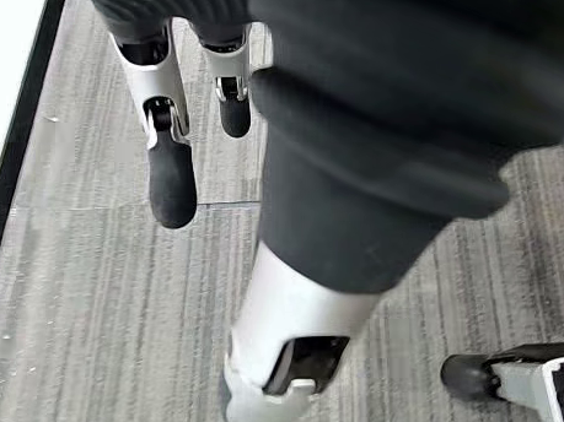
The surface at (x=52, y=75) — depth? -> about 84.6 cm
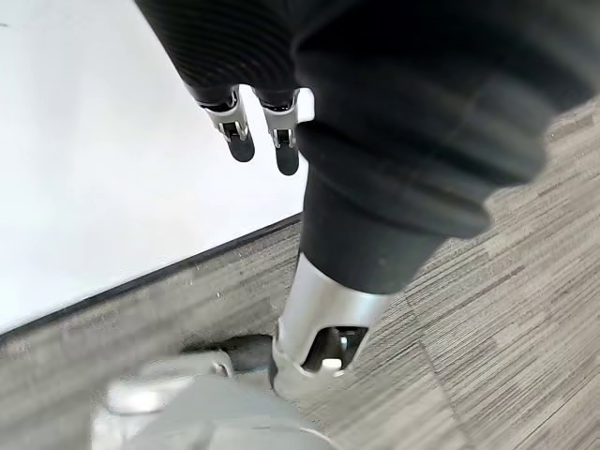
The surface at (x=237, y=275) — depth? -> about 55.4 cm
